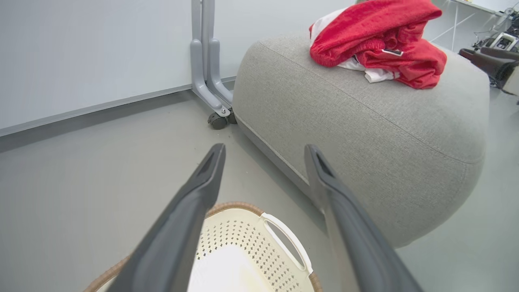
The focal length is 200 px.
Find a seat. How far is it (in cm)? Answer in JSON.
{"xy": [365, 122], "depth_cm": 33.9}
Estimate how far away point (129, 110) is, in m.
0.674
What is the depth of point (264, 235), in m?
0.355
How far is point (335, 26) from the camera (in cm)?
37.2
